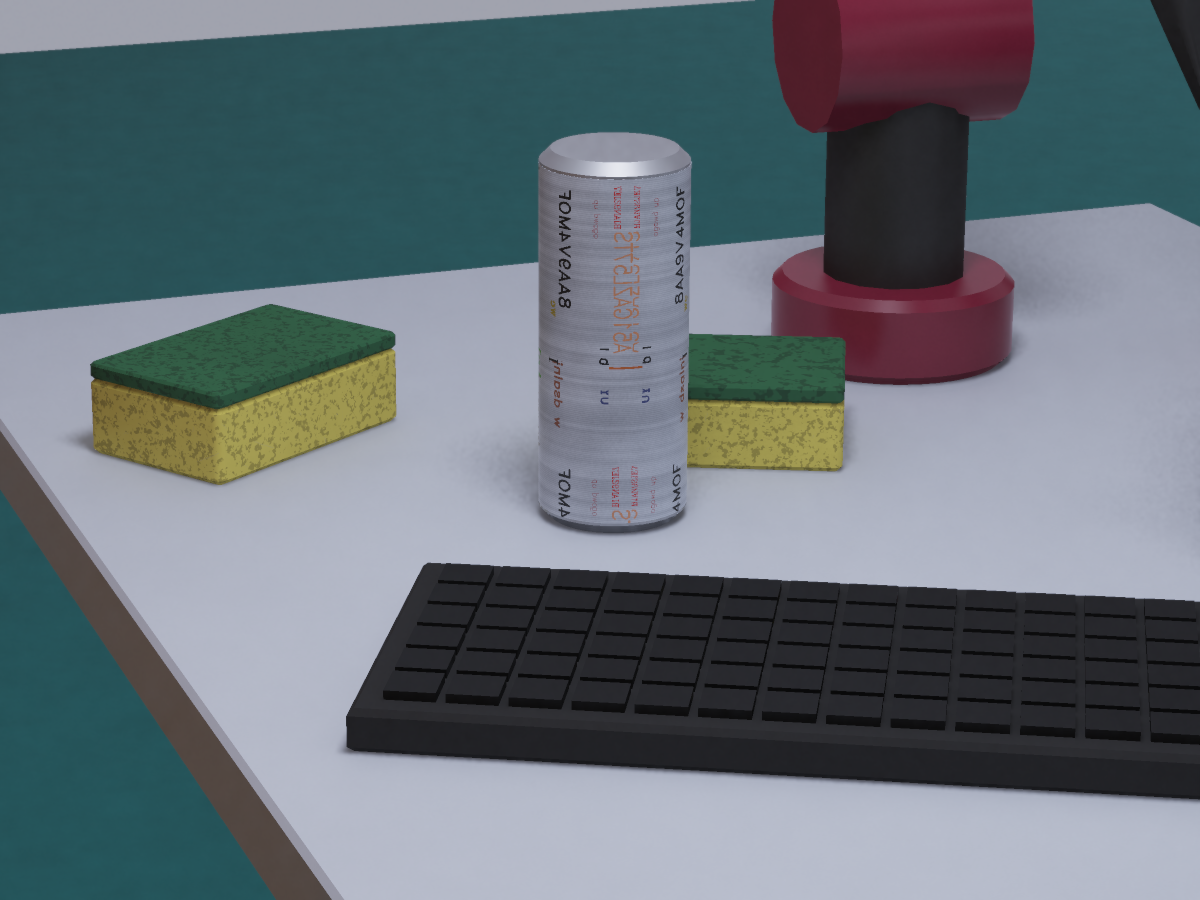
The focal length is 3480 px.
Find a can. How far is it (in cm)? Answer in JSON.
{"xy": [613, 330], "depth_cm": 119.8}
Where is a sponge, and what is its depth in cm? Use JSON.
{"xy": [243, 392], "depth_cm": 127.0}
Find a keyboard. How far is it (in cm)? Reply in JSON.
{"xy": [790, 679], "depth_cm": 105.3}
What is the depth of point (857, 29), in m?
1.35
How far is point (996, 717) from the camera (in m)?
1.03
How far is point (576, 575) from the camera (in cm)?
113.7
